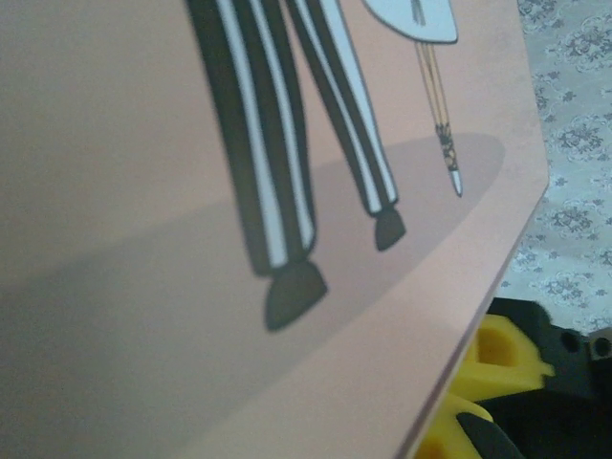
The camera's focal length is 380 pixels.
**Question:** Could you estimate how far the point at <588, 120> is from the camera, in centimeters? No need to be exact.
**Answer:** 49 cm.

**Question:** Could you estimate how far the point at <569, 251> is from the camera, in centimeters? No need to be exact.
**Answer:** 55 cm.

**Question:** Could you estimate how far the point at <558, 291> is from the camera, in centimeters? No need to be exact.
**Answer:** 58 cm.

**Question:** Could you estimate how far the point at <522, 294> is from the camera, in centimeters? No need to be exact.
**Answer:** 61 cm.

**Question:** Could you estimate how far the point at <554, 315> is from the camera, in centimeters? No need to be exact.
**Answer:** 60 cm.

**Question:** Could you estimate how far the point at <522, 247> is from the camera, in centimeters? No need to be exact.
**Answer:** 58 cm.

